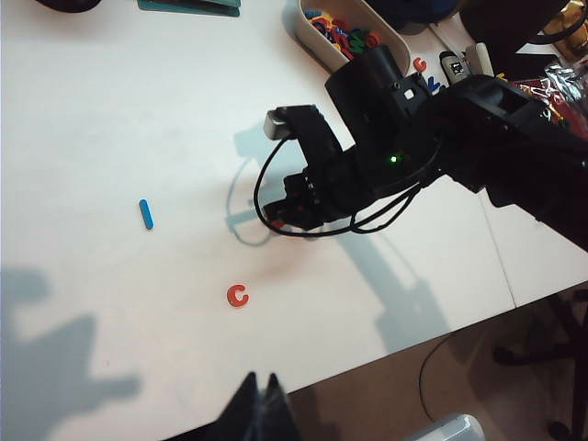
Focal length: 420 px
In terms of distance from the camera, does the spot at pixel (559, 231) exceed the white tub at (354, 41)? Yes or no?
no

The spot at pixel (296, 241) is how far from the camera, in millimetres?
about 509 mm

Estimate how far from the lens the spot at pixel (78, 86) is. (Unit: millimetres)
about 445 mm

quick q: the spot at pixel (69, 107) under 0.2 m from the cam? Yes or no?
no

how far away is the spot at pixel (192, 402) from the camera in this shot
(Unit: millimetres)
about 414 mm

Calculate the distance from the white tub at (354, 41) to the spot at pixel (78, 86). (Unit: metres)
about 0.373 m

